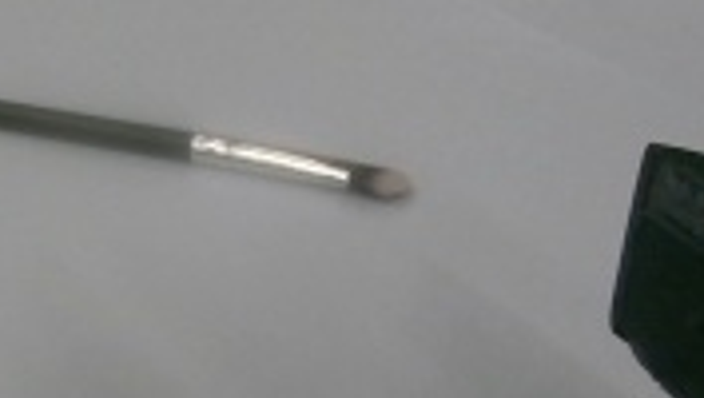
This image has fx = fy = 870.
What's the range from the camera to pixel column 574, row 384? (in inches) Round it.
Maybe 7in.
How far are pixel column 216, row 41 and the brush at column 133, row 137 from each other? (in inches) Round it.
About 2in apart.
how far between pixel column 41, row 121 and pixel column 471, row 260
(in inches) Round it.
Best guess: 5in.
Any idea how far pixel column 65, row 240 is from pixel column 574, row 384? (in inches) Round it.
~5in
